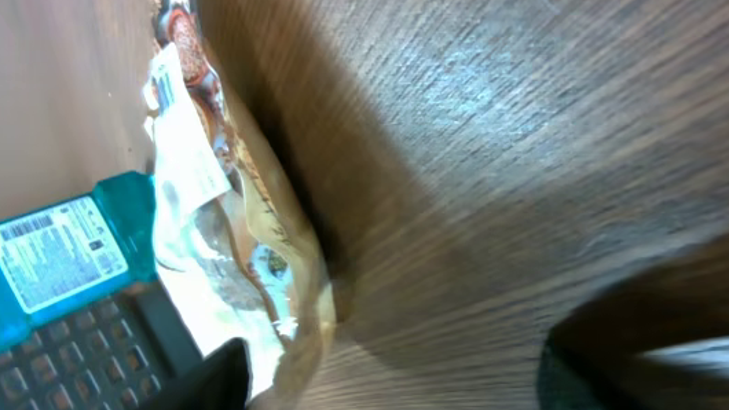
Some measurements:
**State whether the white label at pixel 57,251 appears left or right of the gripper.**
left

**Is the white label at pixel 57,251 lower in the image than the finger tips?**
no

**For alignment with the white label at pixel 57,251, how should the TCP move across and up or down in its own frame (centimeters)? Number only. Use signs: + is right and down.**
[-20.5, 6.9]

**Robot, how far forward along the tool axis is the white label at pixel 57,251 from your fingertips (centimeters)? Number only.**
15.4

